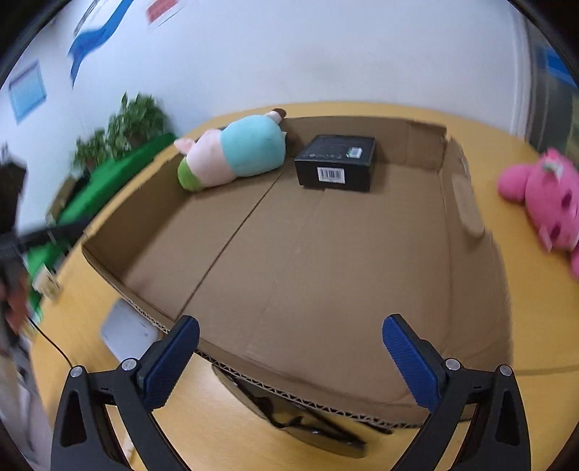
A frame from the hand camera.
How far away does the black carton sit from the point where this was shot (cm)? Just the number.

25.9

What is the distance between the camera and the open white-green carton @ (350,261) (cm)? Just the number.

no open white-green carton in view

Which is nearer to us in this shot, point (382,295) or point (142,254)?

point (382,295)

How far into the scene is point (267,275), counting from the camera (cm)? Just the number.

22.5

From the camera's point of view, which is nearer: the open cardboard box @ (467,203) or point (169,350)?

point (169,350)

